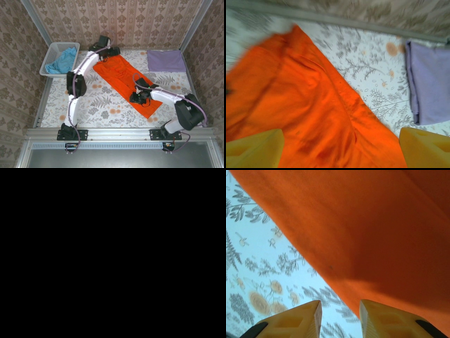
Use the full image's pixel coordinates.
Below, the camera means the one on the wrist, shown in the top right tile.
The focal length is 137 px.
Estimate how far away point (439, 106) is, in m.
0.376
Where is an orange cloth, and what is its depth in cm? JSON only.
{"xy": [296, 105], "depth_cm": 21.8}
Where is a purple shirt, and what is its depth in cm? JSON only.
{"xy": [429, 84], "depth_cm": 36.8}
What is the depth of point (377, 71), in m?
0.319
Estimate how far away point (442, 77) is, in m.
0.409
